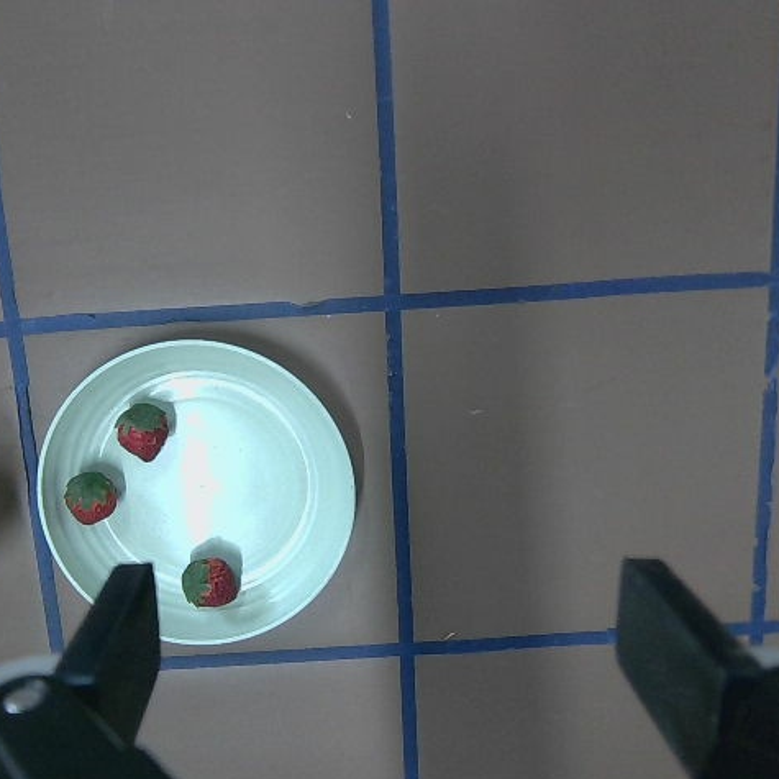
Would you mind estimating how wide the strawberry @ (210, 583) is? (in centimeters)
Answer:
3.6 cm
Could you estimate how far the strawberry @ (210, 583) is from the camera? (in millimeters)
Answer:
487 mm
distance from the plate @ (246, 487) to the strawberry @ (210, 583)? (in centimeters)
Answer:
6.4 cm
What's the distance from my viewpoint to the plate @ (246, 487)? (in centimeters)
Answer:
49.7 cm
